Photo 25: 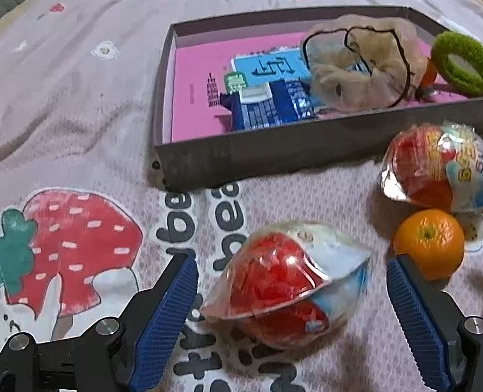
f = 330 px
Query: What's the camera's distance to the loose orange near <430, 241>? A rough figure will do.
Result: about 14 cm
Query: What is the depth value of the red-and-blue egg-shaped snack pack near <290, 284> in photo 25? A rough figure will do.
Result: about 11 cm
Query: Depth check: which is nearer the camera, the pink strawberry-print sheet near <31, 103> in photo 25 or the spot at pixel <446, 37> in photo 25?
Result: the spot at pixel <446, 37> in photo 25
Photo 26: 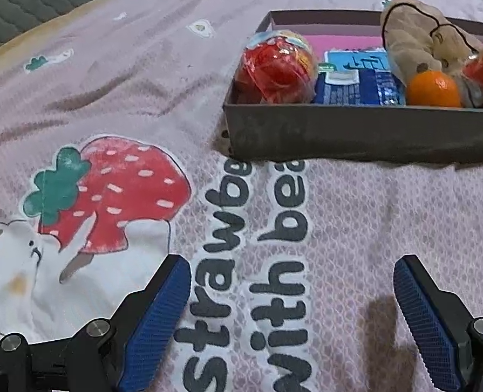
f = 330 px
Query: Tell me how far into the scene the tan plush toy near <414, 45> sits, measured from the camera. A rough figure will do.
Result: about 19 cm
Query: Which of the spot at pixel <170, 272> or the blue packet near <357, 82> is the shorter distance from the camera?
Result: the spot at pixel <170, 272>
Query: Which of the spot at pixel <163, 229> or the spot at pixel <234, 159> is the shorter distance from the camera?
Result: the spot at pixel <163, 229>
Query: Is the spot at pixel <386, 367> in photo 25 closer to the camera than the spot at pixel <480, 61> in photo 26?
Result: yes
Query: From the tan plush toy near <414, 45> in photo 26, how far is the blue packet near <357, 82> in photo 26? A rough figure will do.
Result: about 6 cm
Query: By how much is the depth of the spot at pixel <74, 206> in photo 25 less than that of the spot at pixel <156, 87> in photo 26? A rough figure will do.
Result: 9 cm
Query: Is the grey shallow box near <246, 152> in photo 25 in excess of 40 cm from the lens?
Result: no
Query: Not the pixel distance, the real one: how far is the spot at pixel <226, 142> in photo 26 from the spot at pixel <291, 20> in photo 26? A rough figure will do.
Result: about 22 cm
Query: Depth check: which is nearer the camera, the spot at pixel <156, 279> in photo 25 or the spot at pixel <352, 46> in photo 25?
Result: the spot at pixel <156, 279> in photo 25
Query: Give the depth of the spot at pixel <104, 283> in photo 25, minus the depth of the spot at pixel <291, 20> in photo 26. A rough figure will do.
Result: -17 cm
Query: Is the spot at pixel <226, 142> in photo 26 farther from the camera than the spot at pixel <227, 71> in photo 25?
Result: no
